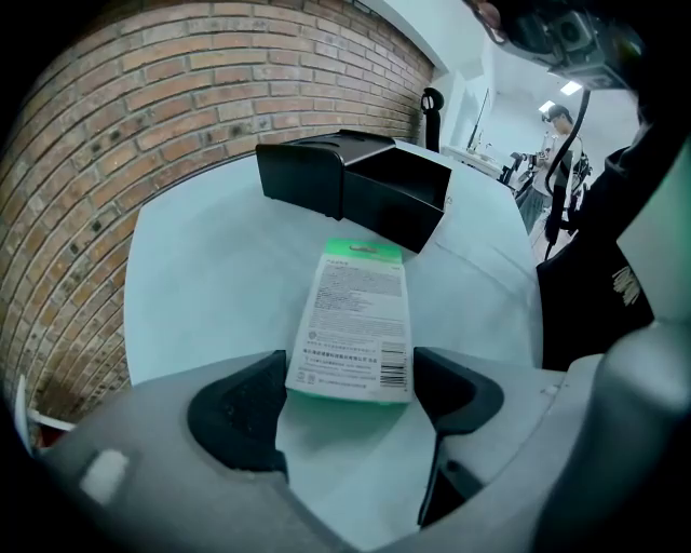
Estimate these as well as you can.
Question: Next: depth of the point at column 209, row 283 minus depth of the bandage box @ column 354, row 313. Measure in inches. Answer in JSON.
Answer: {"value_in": 0.9}

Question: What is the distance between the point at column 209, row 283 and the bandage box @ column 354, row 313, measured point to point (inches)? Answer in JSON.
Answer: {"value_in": 5.6}

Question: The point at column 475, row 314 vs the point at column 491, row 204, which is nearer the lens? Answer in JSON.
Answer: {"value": "point at column 475, row 314"}

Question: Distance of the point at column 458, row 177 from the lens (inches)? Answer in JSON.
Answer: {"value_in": 16.6}

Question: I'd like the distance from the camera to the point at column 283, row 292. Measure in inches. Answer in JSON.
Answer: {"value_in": 5.3}

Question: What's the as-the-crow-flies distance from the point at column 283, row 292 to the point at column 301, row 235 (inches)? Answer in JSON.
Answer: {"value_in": 2.9}

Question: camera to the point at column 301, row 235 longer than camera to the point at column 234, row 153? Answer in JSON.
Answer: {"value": false}

